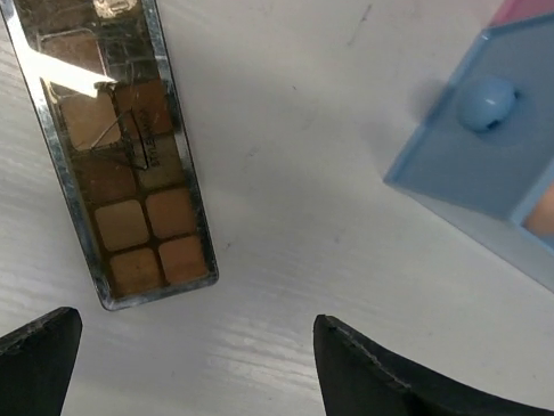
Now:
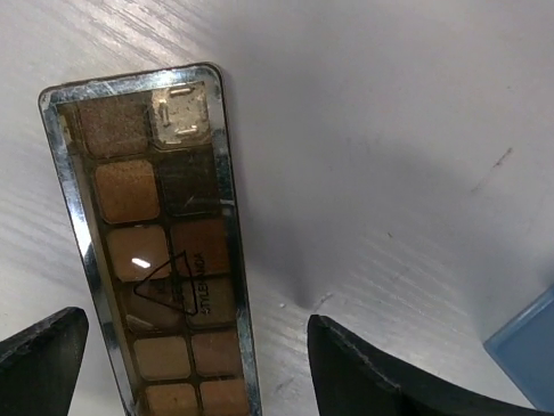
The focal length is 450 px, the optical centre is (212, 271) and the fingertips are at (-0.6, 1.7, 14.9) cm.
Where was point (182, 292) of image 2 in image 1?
[133, 148]
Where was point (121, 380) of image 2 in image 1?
[86, 252]
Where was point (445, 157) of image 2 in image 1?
[323, 15]
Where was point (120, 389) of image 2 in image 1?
[87, 260]
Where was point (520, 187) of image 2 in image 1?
[382, 38]
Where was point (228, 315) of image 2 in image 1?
[176, 171]
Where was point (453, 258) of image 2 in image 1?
[345, 103]
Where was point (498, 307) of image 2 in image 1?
[388, 144]
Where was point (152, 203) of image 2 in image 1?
[96, 66]
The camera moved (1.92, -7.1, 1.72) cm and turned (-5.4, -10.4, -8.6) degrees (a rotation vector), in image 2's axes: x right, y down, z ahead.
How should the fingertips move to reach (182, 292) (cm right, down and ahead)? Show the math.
Same point in image 1: (133, 148)
Lens distortion: small
Without the rotation = (133, 148) rotated by (5.4, 10.4, 8.6) degrees = (237, 98)
Disparity in y = 98 - 292 = -194 px
Pixels from centre = 98 - 271 = -173 px
Depth = (focal length * move down - pixels from centre * move ahead) / disparity = (450 * (-7.1) - (-173) * 1.72) / (-194) = (-3195 - (-297.56)) / (-194) = -2897.44 / (-194) = 14.9 cm
Right of the camera = (x - centre x) * depth / focal length = (182 - 212) * 14.9 / 450 = -1.0 cm
Down from the camera = (y - centre y) * depth / focal length = (292 - 271) * 14.9 / 450 = 0.7 cm
From the fingertips = (right, down, depth) - fingertips = (-1.0, 0.7, 14.9) - (-0.6, 1.7, 14.9) = (-0.4, -1.0, 0.0) cm
Would closing now pinch that exact spot? maybe
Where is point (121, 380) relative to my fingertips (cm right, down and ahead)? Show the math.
Same point in image 1: (86, 252)
Lens distortion: small
Without the rotation = (86, 252) rotated by (5.4, 10.4, 8.6) degrees = (177, 198)
Disparity in y = 198 - 380 = -182 px
Pixels from centre = 198 - 271 = -73 px
Depth = (focal length * move down - pixels from centre * move ahead) / disparity = (450 * (-7.1) - (-73) * 1.72) / (-182) = (-3195 - (-125.56)) / (-182) = -3069.44 / (-182) = 16.9 cm
Right of the camera = (x - centre x) * depth / focal length = (121 - 212) * 16.9 / 450 = -3.4 cm
Down from the camera = (y - centre y) * depth / focal length = (380 - 271) * 16.9 / 450 = 4.1 cm
From the fingertips = (right, down, depth) - fingertips = (-3.4, 4.1, 16.9) - (-0.6, 1.7, 14.9) = (-2.8, 2.4, 2.0) cm
Would closing now pinch that exact spot? no
